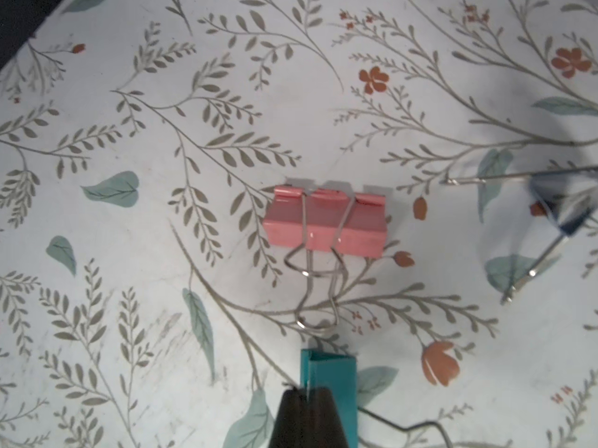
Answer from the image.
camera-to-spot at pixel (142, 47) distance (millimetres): 180
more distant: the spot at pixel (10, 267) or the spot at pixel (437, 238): spot at pixel (10, 267)
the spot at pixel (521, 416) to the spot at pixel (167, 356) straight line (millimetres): 150
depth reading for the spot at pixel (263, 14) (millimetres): 175
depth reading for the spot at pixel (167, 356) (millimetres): 144
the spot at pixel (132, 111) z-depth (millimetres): 172
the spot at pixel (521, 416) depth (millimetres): 122
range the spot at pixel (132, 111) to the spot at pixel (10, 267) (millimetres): 98
